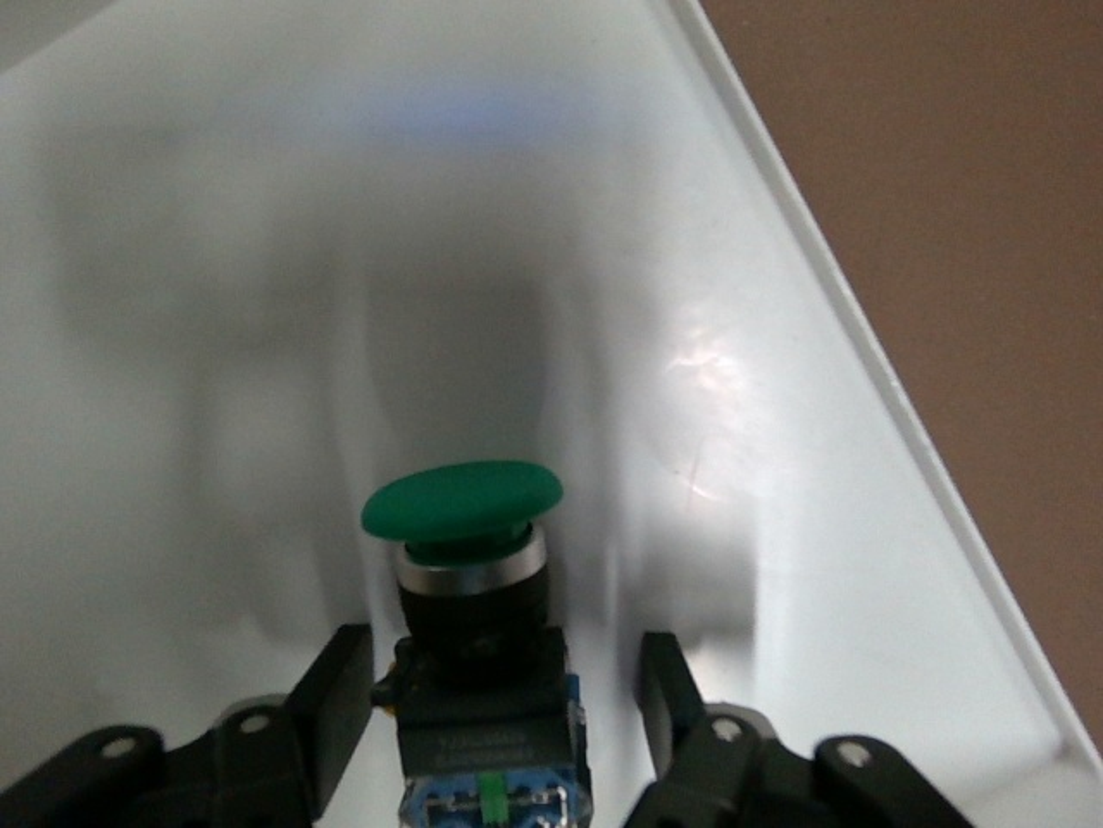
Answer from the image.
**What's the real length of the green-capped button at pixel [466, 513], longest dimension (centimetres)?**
3.7 cm.

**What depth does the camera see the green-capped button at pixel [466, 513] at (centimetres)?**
12.2 cm.

